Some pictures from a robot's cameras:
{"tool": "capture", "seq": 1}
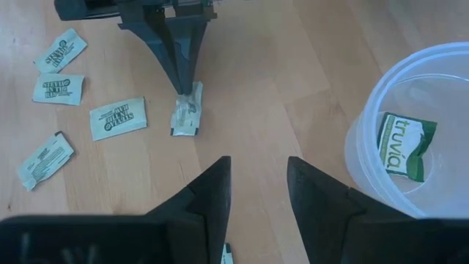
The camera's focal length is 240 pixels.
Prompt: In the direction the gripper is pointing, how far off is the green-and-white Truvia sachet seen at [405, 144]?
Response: 8.6 centimeters

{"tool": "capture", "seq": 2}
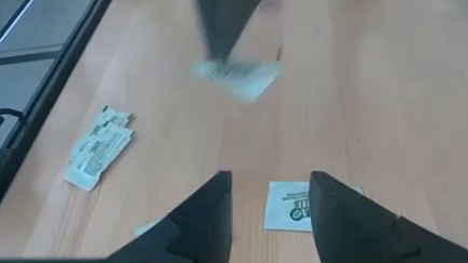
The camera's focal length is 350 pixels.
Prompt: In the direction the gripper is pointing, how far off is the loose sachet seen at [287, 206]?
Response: 10.8 centimeters

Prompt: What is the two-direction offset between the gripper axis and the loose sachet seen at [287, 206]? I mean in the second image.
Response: Right: 2.2 centimeters; down: 7.3 centimeters

